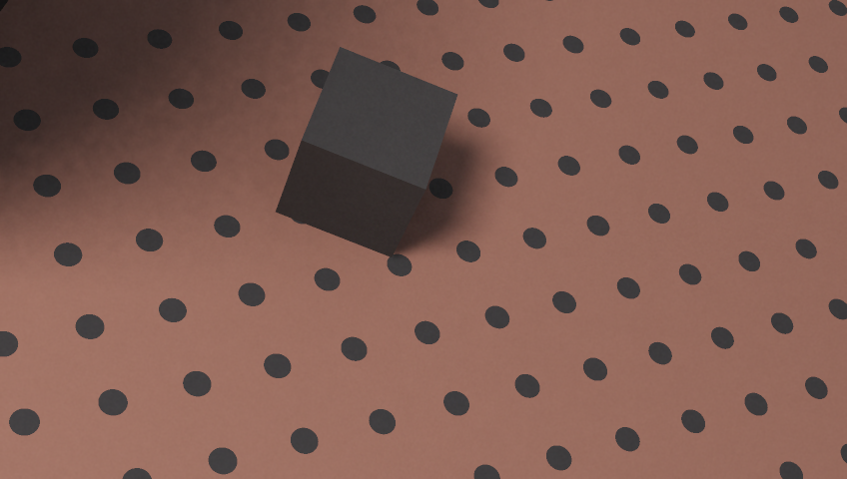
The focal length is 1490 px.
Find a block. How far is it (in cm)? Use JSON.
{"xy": [367, 153], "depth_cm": 56.4}
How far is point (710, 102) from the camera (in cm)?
69.9
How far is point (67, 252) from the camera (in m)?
0.56
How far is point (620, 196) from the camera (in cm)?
65.4
